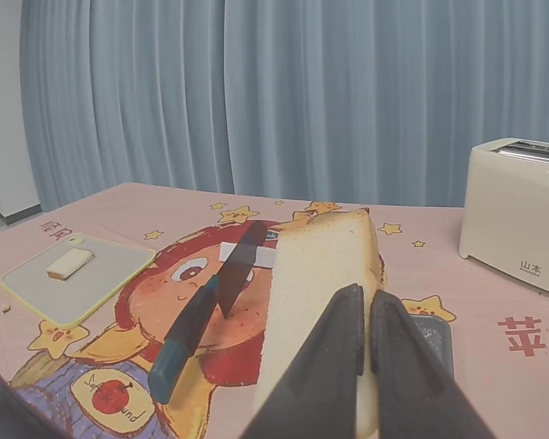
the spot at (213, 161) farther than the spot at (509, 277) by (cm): 106.8
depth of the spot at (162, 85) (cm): 136.6
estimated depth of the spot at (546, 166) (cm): 19.5
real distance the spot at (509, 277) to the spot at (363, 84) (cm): 83.6
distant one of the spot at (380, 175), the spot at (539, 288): spot at (380, 175)
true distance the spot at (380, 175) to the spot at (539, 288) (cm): 81.9
